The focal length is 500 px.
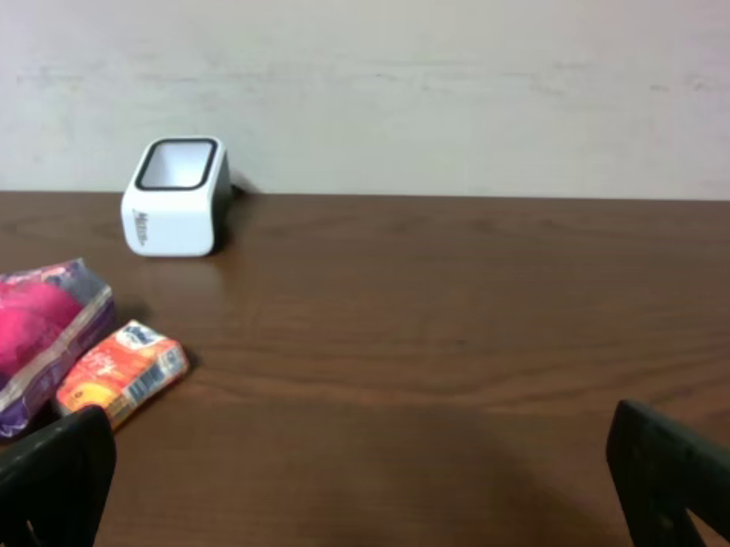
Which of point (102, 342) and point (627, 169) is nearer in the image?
point (102, 342)

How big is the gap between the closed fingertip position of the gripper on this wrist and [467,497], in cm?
19.9

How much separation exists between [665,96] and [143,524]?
60.5 cm

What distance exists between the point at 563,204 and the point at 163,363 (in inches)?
18.45

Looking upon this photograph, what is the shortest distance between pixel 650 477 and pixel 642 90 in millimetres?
553

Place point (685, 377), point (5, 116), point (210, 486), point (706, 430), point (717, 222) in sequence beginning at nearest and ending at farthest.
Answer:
point (210, 486) < point (706, 430) < point (685, 377) < point (717, 222) < point (5, 116)

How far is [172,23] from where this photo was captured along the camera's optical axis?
0.51 metres

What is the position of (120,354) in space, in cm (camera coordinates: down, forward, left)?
(5.4, 31.9, 16.1)

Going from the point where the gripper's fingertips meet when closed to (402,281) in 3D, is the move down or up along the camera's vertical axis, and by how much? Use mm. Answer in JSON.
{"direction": "up", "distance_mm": 27}

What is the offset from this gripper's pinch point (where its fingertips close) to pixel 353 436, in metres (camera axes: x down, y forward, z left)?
(0.065, 0.205, 0.005)

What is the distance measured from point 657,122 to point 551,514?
0.46 meters

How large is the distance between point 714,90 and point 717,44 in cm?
4.6

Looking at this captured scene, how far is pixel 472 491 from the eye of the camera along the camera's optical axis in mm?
267

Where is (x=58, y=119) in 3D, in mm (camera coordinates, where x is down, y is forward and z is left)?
(-184, 575, 366)

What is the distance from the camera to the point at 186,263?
47.5 centimetres

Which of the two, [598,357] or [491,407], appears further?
[598,357]

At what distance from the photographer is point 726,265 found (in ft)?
1.52

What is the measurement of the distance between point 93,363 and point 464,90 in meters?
0.44

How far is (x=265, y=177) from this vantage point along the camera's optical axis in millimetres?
599

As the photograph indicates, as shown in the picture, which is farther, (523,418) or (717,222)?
(717,222)

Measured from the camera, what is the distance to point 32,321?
28.4 centimetres

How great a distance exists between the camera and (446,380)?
339 millimetres

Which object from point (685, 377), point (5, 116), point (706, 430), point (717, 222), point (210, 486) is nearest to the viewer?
point (210, 486)

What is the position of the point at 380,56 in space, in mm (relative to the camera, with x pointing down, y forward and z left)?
(-230, 521, -17)

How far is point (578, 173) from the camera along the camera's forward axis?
577 millimetres

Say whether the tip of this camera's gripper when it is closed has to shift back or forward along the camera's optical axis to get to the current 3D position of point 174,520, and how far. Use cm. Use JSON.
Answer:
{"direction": "forward", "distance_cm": 15.9}

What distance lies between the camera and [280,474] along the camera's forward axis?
10.92 inches
